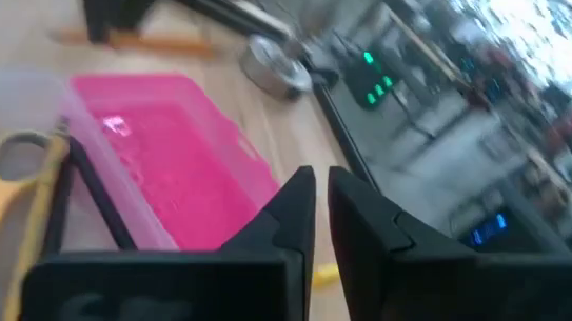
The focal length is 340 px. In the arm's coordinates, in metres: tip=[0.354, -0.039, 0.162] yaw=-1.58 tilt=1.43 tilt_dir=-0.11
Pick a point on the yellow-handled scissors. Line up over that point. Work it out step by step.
Yellow-handled scissors: at (15, 158)
Going straight down, the gripper lands: below the image
Gap right in the image ≈ -0.126 m
Gap up in the image ≈ 0.099 m
Image right, in the arm's axes = (cos(yaw), sin(yaw)) = (cos(-1.58), sin(-1.58)) = (-0.009, -1.000)
Image up, in the arm's axes = (-sin(yaw), cos(yaw)) = (1.000, -0.009)
Move = gap right × image right + gap up × image up = -0.126 × (-0.009, -1.000) + 0.099 × (1.000, -0.009) = (0.100, 0.125) m
Goal = tip + move = (0.354, -0.039) + (0.100, 0.125) = (0.454, 0.086) m
Length of the move = √(0.100² + 0.125²) = 0.160 m
Lined up before moving (within 0.02 m)? 0.160 ≥ 0.02, so no
